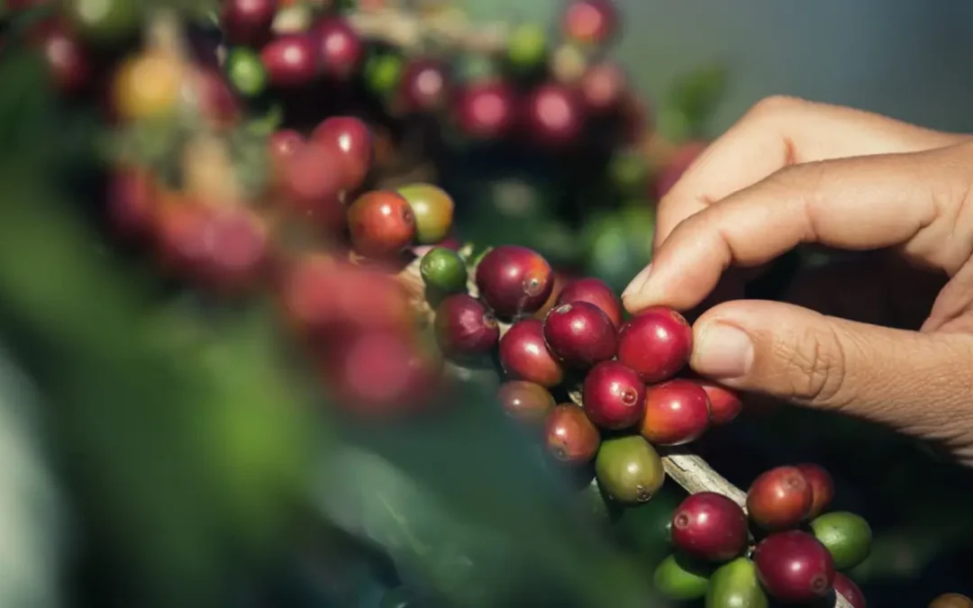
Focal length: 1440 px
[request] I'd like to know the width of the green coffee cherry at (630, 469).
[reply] About 1.4 centimetres across.
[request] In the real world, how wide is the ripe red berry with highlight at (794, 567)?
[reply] 1.3 centimetres, roughly.
